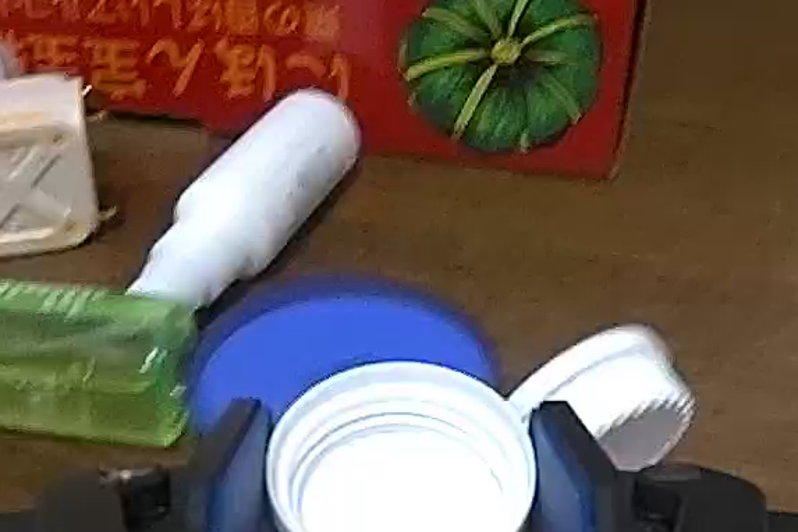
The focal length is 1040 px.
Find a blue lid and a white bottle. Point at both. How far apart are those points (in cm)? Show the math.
Blue lid: at (344, 326), depth ≈ 23.4 cm
White bottle: at (261, 187), depth ≈ 26.8 cm
Gap across the image ≈ 3.9 cm
Depth gap = 26.8 - 23.4 = 3.4 cm
Distance = sqrt(gap across the image^2 + depth gap^2) = sqrt(3.9^2 + 3.4^2) = 5.2 cm
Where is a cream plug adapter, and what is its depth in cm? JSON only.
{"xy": [17, 166], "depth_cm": 26.7}
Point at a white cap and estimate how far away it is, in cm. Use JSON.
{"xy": [400, 493], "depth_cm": 13.6}
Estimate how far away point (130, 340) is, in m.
0.210
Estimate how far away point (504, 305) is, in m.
0.267
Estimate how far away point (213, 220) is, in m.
0.256
